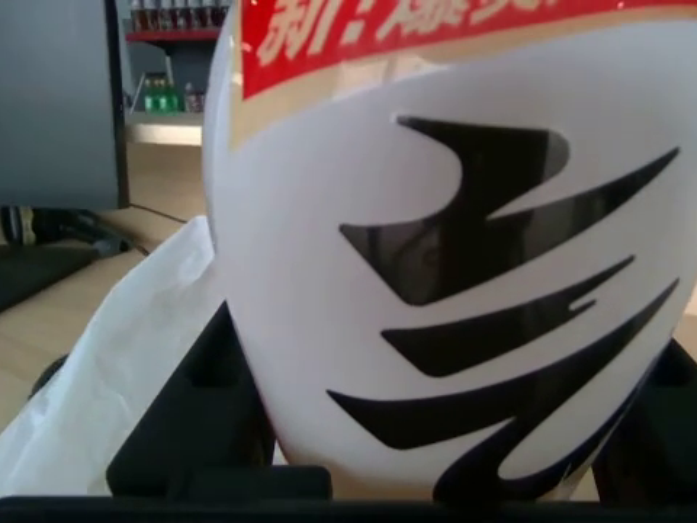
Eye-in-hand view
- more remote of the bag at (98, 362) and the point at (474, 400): The bag at (98, 362).
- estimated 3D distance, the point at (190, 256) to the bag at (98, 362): 0.095 m.
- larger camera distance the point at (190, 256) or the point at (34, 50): The point at (34, 50).
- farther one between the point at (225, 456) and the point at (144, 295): The point at (144, 295).
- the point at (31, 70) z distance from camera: 0.469 m.
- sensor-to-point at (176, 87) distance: 2.058 m.
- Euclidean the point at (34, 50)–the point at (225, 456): 0.532 m.
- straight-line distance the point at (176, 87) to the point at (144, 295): 1.992 m.
